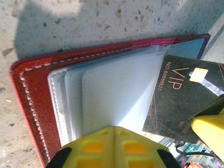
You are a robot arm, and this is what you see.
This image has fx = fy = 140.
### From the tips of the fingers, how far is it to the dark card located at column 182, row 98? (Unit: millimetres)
59 mm

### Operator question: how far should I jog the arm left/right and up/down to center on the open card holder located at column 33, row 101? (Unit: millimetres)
left by 32 mm; up by 43 mm

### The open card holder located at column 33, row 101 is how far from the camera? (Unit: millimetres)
53 mm

